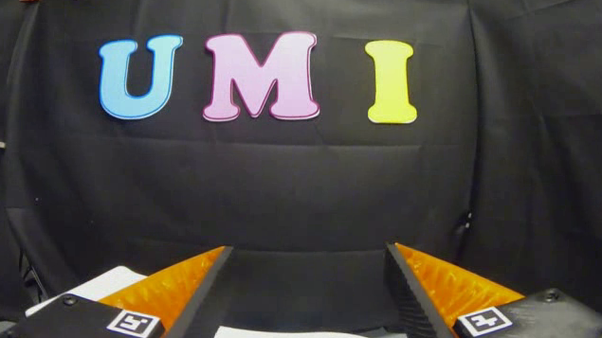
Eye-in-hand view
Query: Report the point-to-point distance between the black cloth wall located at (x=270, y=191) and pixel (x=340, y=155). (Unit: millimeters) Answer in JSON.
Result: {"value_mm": 255}
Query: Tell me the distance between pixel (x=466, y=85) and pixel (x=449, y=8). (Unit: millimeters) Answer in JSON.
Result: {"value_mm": 363}
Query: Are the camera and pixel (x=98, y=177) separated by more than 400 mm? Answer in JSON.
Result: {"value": true}
